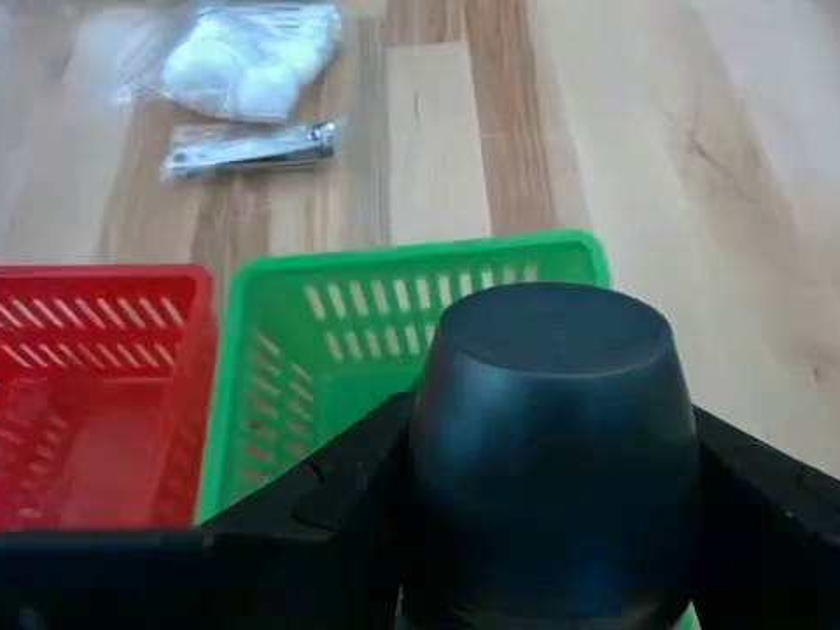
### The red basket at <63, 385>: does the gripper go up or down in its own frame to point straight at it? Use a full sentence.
In the tool frame, pointing straight at the red basket at <63, 385> requires the gripper to move down.

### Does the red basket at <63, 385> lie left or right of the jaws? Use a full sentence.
The red basket at <63, 385> is positioned to the gripper's left.

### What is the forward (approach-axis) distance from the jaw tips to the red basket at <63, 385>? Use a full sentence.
The approach-axis offset between the TCP and the red basket at <63, 385> is 9.6 cm.

